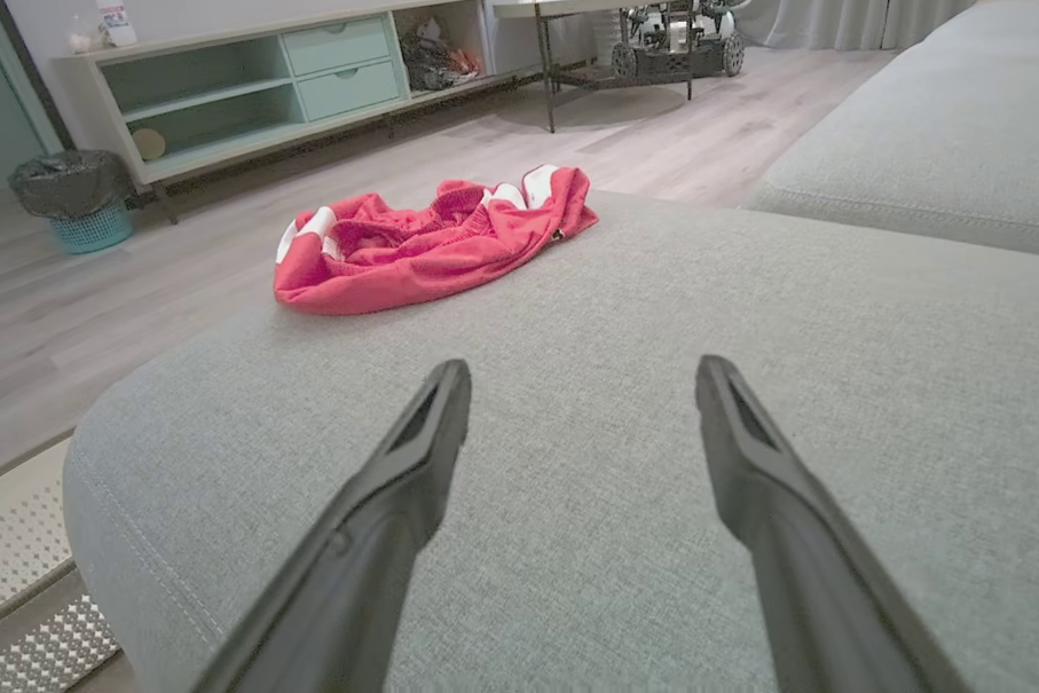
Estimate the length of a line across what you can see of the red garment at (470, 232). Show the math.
Physical span ≈ 24.3 cm
Edges: (275, 272), (588, 209)
Span in the image = √((588 − 275)² + (272 − 209)²) = 319 px
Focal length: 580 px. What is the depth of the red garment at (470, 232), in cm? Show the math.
Distance = focal length × physical span / span in the image = 580 × 24.3 / 319 = 44.2 cm
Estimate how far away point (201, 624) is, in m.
0.243
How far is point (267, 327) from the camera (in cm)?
41.3
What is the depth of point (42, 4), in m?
1.704
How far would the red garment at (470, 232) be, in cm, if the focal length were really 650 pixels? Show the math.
Distance = focal length × physical span / span in the image = 650 × 24.3 / 319 = 49.5 cm
